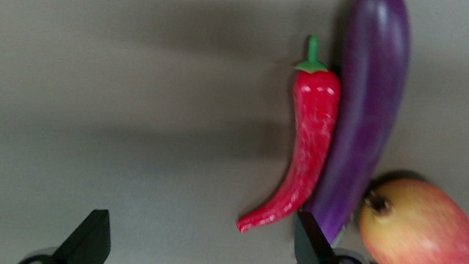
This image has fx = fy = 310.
I'm the arm. In my wrist camera, how far is the purple eggplant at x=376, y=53 above or below where I'm pointing? 8.7 cm up
Looking at the image, is the apple situated on the gripper's left or right? right
The red chili pepper sits on which side of the fingers, left or right? right
On which side, left or right, of the fingers is the purple eggplant? right
Tell me whether the hand should shift up or down, as the wrist camera sees it, to point at the red chili pepper. up
Forward gap along the tool axis between gripper tips and the apple? 4.9 cm
